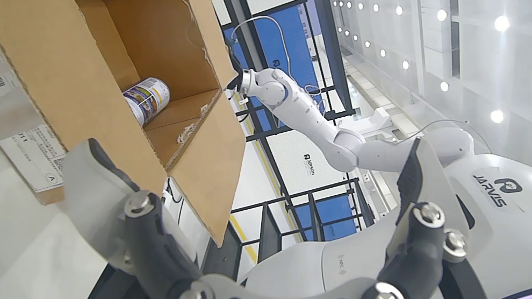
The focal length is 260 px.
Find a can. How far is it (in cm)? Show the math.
Location: (145, 100)
Opposite edges: (139, 81), (158, 113)
Apparent size = sqrt((158 - 139)^2 + (113 - 81)^2) = 37 px
Real size ≈ 6.1 cm
Depth = focal length * real size / apparent size = 260 * 6.1 / 37 = 42.9 cm
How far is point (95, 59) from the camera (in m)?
0.21
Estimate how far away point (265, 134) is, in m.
1.13
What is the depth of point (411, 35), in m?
5.39
